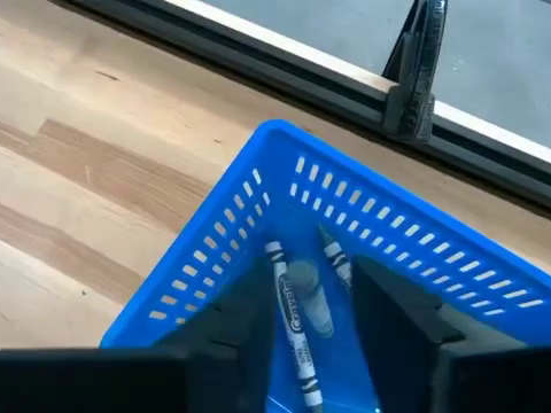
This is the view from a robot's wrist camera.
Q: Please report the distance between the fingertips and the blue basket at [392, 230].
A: 7.1 centimeters
